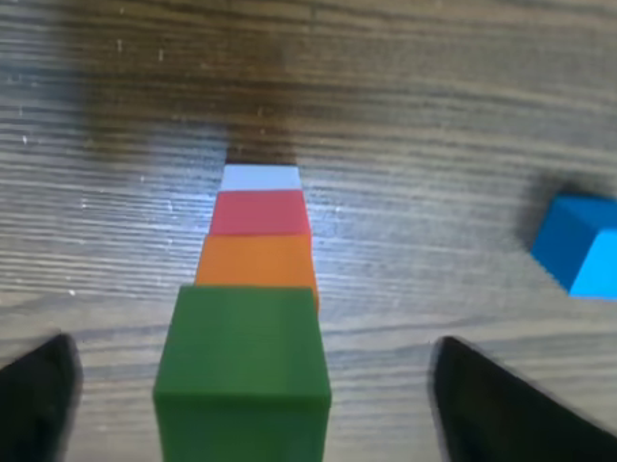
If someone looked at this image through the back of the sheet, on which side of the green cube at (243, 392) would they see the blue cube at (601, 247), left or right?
Left.
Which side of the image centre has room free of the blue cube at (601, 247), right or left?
Left.
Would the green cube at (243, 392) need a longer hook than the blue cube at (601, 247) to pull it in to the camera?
No.
